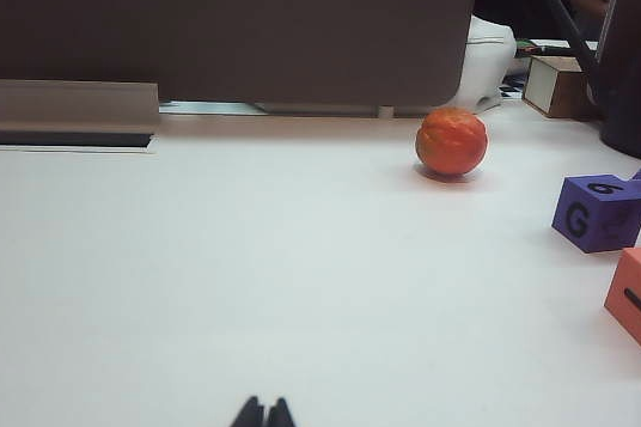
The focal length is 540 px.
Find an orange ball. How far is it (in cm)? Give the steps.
Position in the image: (451, 138)
Endpoints: (416, 141), (487, 141)
Apparent size = 487 - 416 = 71 px
Real size: about 7.5 cm
Depth = focal length * real size / apparent size = 540 * 7.5 / 71 = 57.0 cm
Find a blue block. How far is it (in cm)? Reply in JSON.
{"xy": [600, 213], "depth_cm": 46.2}
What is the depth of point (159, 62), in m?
0.718
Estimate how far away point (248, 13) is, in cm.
69.8
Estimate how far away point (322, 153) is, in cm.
66.5
